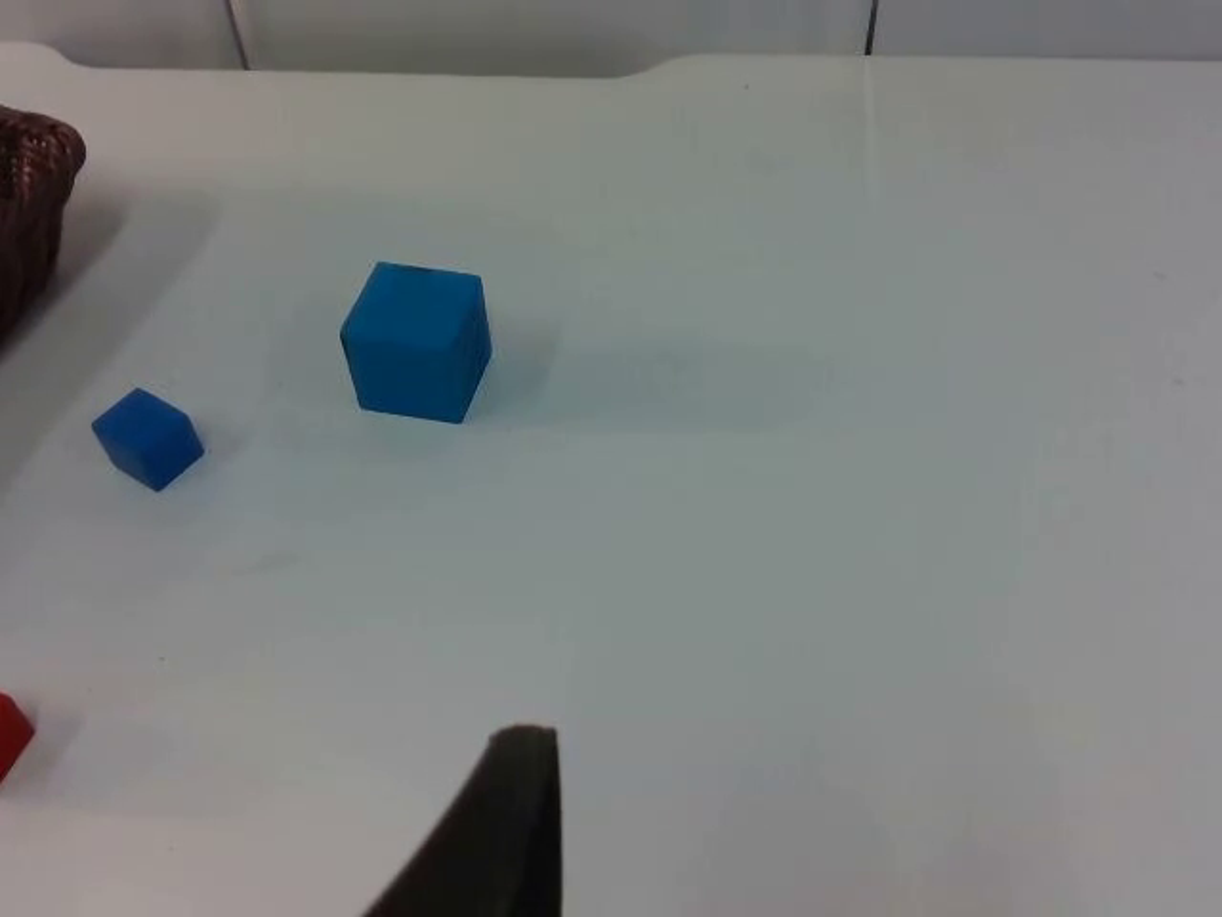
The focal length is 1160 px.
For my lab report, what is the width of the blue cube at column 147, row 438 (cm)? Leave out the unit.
3.8
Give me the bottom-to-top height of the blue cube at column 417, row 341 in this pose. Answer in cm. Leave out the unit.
5.1
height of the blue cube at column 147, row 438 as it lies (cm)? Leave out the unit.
2.9
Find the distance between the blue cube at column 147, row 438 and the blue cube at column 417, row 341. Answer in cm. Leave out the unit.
12.1
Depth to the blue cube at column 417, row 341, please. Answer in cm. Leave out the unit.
49.8
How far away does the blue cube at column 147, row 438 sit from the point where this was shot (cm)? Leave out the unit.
49.7
